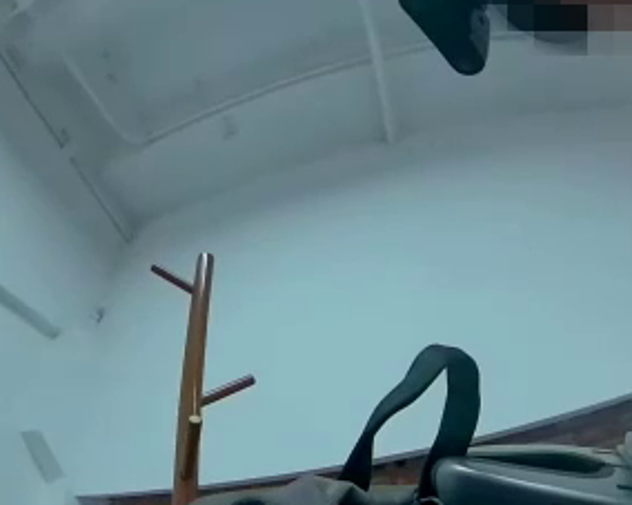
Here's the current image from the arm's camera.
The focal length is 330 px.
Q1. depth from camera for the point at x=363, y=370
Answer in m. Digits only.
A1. 1.003

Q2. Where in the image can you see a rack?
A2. x=192, y=377

